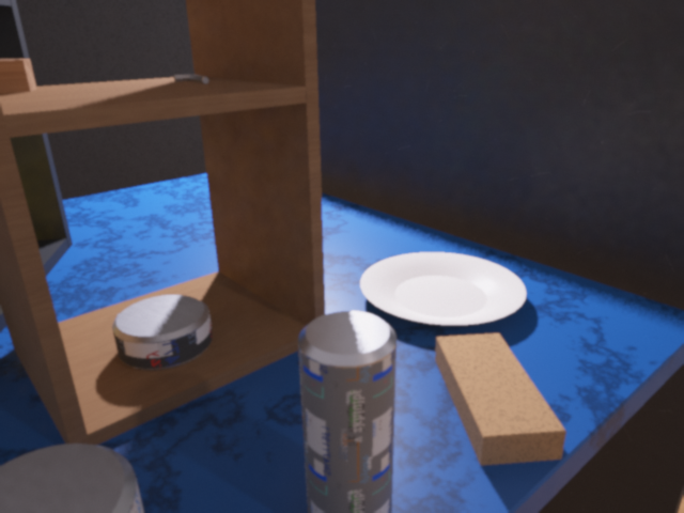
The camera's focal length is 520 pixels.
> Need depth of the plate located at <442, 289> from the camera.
Roughly 0.614 meters.
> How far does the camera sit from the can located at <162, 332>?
Roughly 0.450 meters.
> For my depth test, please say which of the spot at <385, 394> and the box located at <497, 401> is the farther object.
The box located at <497, 401>.
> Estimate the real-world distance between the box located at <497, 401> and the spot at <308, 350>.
Roughly 0.191 meters.
